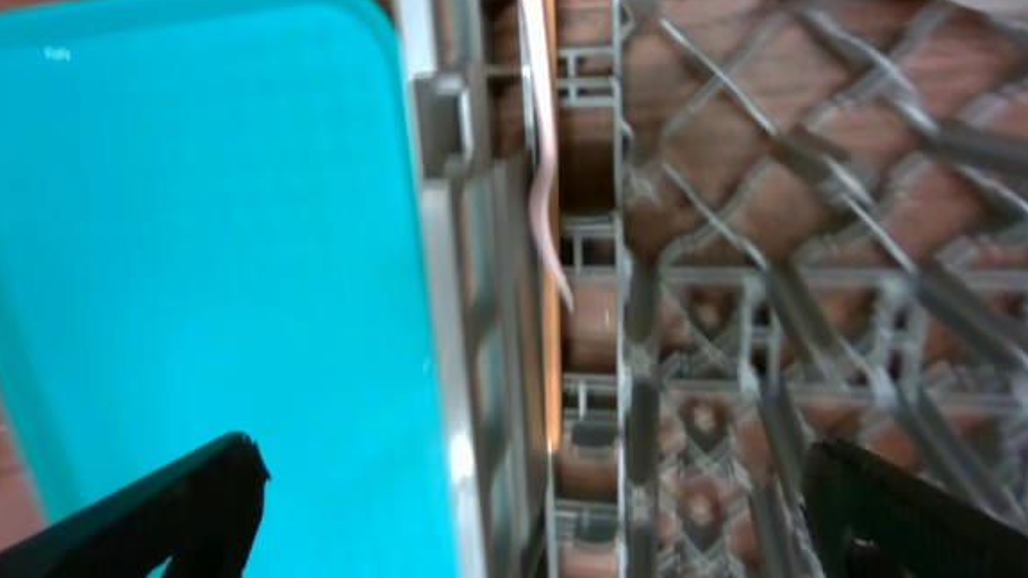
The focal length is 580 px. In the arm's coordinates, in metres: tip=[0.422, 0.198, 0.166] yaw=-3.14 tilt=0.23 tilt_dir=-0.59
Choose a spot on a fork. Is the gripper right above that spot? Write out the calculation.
Fork: at (541, 168)
Going straight down, the gripper lands at: (606, 229)
Gap right in the image ≈ -0.025 m
Gap up in the image ≈ 0.027 m
Image right, in the arm's axes = (cos(yaw), sin(yaw)) = (cos(-3.14), sin(-3.14)) = (-1.000, -0.002)
Image up, in the arm's axes = (-sin(yaw), cos(yaw)) = (0.002, -1.000)
Move = gap right * image right + gap up * image up = -0.025 * (-1.000, -0.002) + 0.027 * (0.002, -1.000) = (0.025, -0.027) m
New position = tip + move = (0.422, 0.198) + (0.025, -0.027) = (0.447, 0.171) m
Length of the move = sqrt(0.025^2 + (-0.027)^2) = 0.037 m
Lined up (within 0.02 m)? 0.037 >= 0.02, so no
